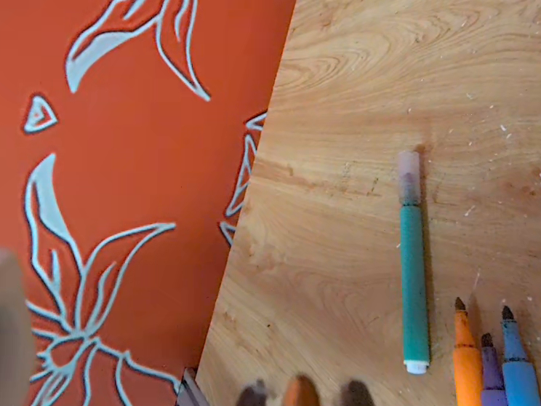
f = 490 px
Does the spot at pixel (x=248, y=71) lie farther from the camera than the green pen near (x=412, y=281)? Return a boolean. -> True
Pick the nearer of the spot at pixel (x=477, y=164) and the spot at pixel (x=122, y=249). -> spot at pixel (x=477, y=164)
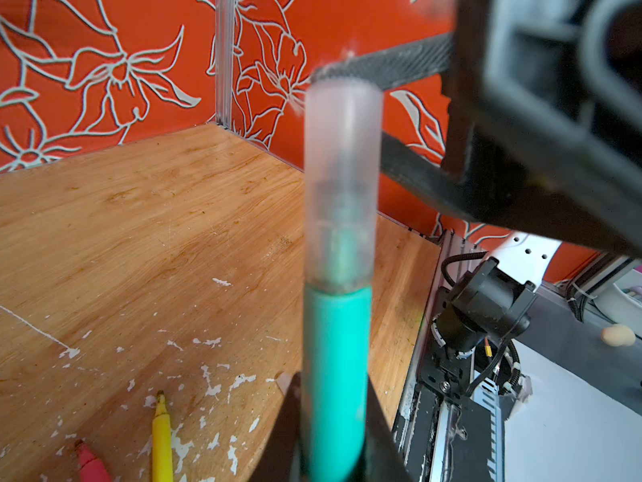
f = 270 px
Does the yellow pen near (x=162, y=434) lie farther from the camera than the spot at pixel (x=261, y=134)? Return a boolean. -> False
Pick the nearer of the pink-red pen near (x=92, y=463) and the spot at pixel (x=120, y=32). -> pink-red pen near (x=92, y=463)
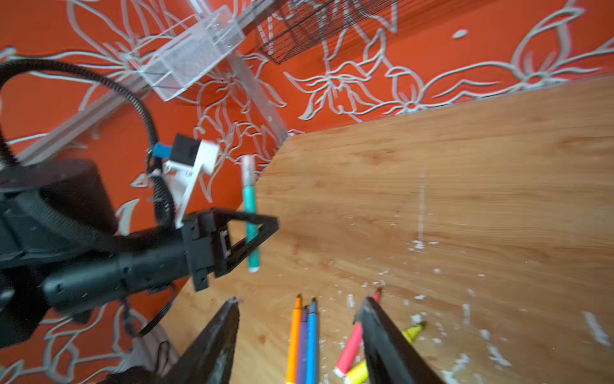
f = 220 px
Does the spot at pixel (x=478, y=217) lie farther from the camera than the green pen near (x=249, y=205)? Return a boolean. -> True
Pick the nearer of the spot at pixel (x=223, y=130) and the spot at pixel (x=290, y=221). -> spot at pixel (x=290, y=221)
